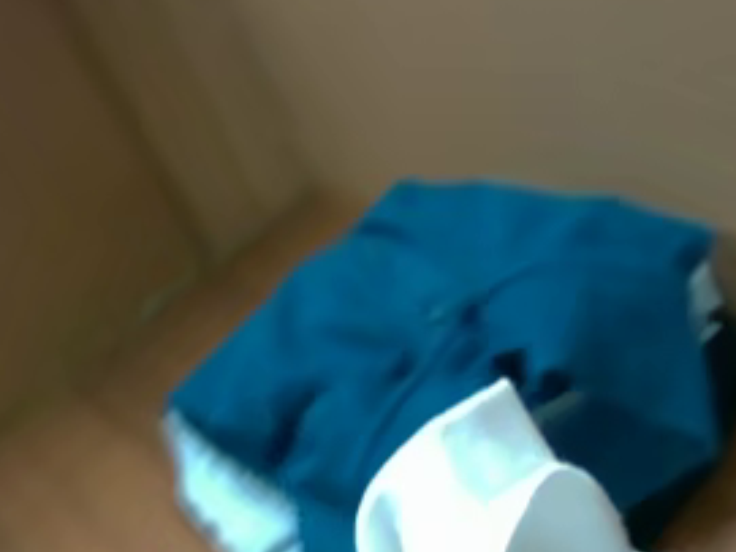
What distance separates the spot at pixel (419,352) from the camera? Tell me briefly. About 42.4 cm from the camera.
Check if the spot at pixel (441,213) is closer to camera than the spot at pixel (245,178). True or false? true
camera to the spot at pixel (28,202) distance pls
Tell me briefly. Roughly 70.6 cm.
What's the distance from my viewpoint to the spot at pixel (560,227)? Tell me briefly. Estimated at 43.8 cm.
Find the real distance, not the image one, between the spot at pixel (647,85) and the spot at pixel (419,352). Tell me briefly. It's about 17.0 cm.
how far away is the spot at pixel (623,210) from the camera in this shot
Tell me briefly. About 43.6 cm from the camera.
